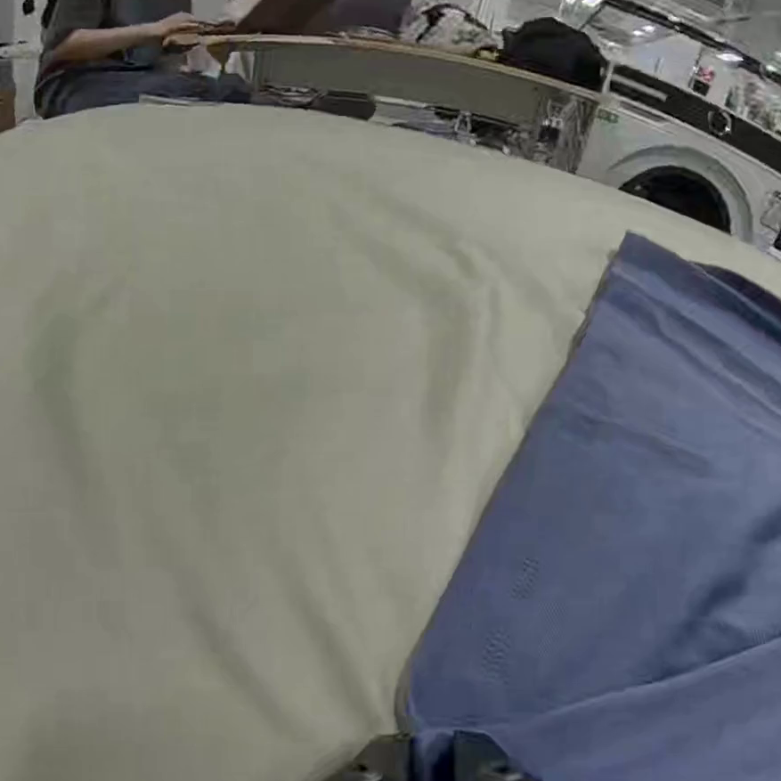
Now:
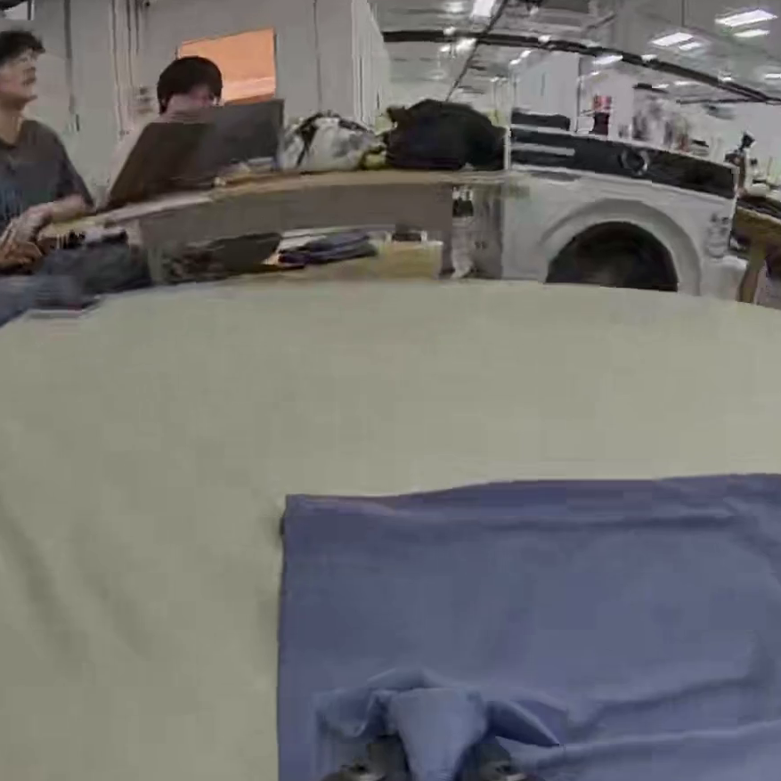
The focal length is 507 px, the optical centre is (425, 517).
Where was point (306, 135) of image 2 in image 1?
[432, 18]
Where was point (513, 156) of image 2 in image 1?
[611, 85]
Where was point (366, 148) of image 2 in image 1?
[482, 43]
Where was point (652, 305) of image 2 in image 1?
[700, 229]
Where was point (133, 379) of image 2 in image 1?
[255, 132]
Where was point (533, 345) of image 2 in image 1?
[594, 201]
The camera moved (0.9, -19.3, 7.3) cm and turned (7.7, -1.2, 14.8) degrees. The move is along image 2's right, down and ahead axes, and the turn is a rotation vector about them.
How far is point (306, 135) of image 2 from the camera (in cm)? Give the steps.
In image 1: (432, 18)
Lens distortion: too large to triangulate
Depth by eye ≈ 88.8 cm
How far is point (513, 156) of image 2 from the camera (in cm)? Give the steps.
In image 1: (611, 85)
Lens distortion: too large to triangulate
Depth by eye ≈ 89.4 cm
